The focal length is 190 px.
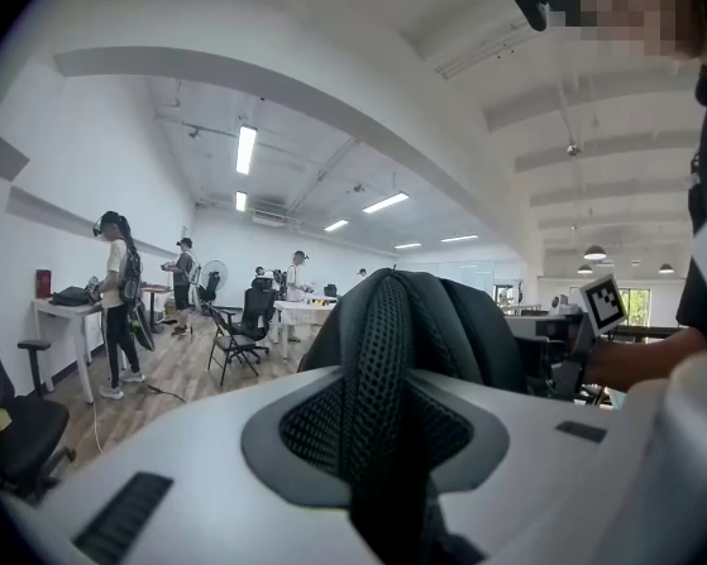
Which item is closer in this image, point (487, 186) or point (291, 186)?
point (487, 186)

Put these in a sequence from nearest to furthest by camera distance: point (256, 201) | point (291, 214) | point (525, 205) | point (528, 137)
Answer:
point (528, 137)
point (525, 205)
point (256, 201)
point (291, 214)

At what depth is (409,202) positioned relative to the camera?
5.024 metres

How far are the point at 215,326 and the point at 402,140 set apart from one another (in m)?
4.540

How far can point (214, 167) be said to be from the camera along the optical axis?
3.292 metres

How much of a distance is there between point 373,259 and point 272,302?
5.496 metres

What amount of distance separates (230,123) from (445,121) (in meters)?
2.943

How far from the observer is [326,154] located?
10.201ft

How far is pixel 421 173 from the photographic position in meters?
1.424

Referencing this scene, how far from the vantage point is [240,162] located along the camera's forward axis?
2.425m

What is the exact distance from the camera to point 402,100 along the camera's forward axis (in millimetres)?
1054

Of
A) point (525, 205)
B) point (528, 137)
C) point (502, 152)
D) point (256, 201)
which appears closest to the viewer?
point (528, 137)

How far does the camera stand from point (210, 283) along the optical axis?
16.055 feet

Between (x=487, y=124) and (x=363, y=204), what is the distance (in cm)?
398.3

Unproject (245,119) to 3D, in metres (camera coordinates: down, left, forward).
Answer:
(-2.330, 1.611, 2.067)

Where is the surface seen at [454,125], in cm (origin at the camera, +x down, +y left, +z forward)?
(-160.7, -100.4, 144.2)

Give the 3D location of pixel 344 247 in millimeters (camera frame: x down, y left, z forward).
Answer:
(-1343, 343, 7163)

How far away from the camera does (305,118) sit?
2.236 metres

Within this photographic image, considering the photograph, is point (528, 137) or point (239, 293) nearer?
point (528, 137)

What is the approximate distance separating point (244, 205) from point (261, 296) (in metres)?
3.065

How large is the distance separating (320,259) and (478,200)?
564.1 cm

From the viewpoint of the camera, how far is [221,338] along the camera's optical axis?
6.551 ft

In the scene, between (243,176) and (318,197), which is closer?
(243,176)
